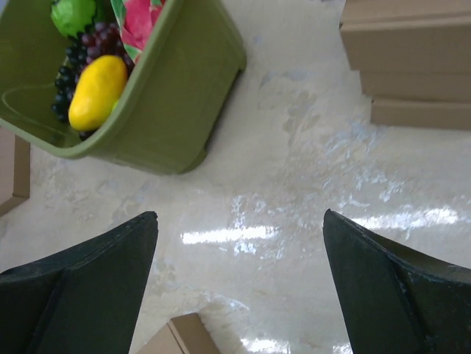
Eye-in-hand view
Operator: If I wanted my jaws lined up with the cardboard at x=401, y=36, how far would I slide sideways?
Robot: Right: 10.6 cm
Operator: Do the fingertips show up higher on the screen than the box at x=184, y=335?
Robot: Yes
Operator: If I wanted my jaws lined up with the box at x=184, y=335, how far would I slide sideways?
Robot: Left: 6.0 cm
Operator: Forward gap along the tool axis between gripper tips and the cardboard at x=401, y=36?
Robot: 11.1 cm
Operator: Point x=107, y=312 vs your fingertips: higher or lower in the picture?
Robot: Lower
